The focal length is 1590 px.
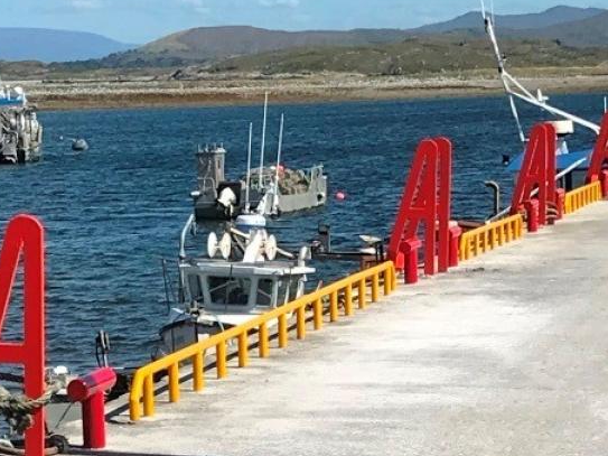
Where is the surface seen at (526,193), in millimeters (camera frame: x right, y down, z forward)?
(4967, -774, 35554)

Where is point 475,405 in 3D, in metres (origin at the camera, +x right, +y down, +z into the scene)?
(1.82, 1.88, 16.87)

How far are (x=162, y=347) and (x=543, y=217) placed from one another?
11.0m

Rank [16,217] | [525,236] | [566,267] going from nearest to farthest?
[16,217], [566,267], [525,236]

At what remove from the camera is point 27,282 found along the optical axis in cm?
1369

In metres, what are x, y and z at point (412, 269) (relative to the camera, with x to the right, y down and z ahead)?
(1.81, 0.69, 26.52)

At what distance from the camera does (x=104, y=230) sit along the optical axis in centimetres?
6306

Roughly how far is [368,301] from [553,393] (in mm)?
7659

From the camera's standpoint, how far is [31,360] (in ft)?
44.9

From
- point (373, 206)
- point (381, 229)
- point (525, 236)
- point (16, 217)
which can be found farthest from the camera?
point (373, 206)

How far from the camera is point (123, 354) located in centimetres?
3223

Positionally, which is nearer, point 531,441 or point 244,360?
point 531,441

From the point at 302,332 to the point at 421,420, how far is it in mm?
5325

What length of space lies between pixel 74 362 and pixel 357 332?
35.1ft

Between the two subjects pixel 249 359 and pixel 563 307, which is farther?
pixel 563 307

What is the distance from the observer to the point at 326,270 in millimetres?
41971

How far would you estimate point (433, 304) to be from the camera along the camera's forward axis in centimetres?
2418

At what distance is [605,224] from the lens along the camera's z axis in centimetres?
3538

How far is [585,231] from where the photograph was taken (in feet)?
112

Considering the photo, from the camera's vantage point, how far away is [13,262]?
45.3ft

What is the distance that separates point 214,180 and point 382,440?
2004 inches

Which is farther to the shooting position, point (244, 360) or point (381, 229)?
point (381, 229)

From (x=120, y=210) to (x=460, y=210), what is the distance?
17.0m
